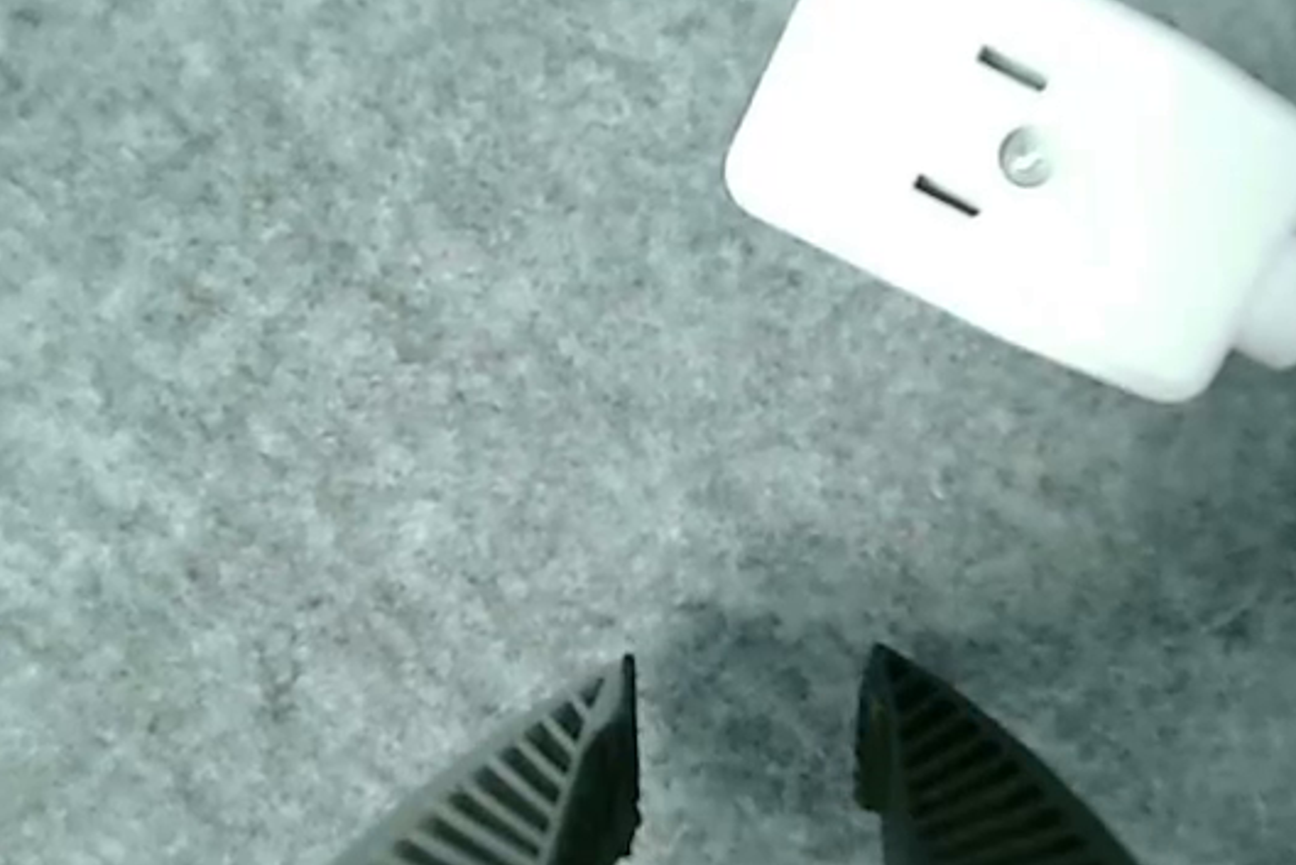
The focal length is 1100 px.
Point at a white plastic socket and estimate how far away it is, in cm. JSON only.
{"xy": [966, 123], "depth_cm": 9.4}
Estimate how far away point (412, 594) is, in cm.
12.5
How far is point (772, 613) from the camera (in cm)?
12.3
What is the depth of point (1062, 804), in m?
0.10
